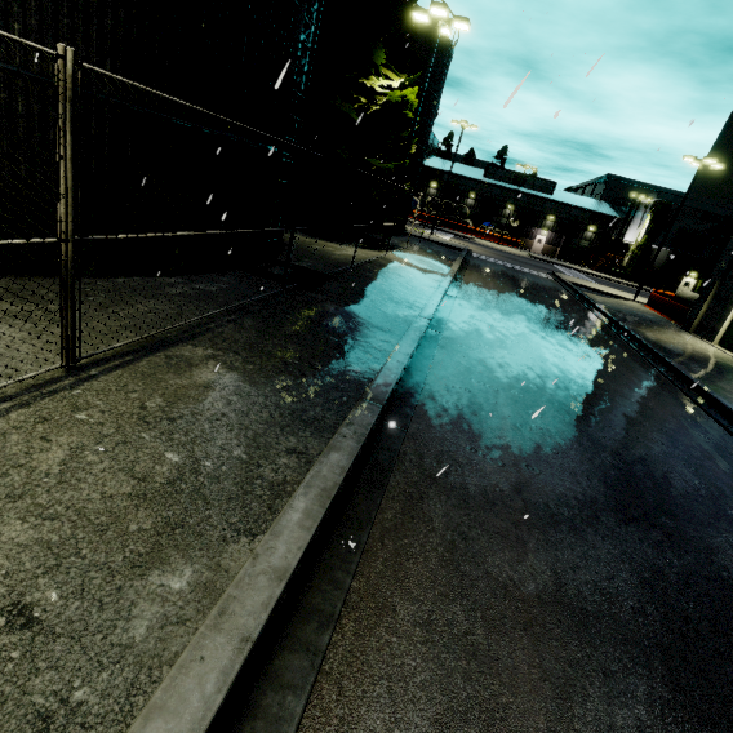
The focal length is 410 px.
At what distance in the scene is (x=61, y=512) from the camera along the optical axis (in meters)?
3.28

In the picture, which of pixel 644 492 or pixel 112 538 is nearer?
pixel 112 538

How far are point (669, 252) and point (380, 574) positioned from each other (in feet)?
202

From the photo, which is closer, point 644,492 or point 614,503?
point 614,503

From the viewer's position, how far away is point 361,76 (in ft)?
59.6

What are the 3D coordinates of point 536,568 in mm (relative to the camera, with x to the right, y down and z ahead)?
(1614, 1906, 3963)

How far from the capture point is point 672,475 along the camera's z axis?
640cm

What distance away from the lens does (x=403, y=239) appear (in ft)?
92.9

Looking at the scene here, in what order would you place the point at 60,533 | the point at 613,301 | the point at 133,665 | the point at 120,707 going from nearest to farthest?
the point at 120,707, the point at 133,665, the point at 60,533, the point at 613,301

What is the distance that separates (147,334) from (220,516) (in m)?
3.15

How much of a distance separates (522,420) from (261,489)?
14.8 ft

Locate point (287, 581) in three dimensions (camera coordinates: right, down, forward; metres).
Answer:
(-0.54, 1.47, 2.91)

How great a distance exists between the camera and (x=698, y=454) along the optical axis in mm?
7387

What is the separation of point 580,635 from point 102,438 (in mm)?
4565

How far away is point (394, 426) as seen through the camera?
5.52m

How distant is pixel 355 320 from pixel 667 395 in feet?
26.7

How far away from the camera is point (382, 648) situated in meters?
2.95

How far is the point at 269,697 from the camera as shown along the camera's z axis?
2.47m

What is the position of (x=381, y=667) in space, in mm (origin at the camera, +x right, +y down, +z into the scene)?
(102, 1996, 2833)

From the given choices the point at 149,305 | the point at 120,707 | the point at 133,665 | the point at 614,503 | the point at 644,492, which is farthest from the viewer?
the point at 149,305

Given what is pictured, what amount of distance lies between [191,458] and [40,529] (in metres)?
1.31

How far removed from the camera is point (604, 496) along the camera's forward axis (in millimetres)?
5385

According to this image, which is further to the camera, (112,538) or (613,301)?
(613,301)
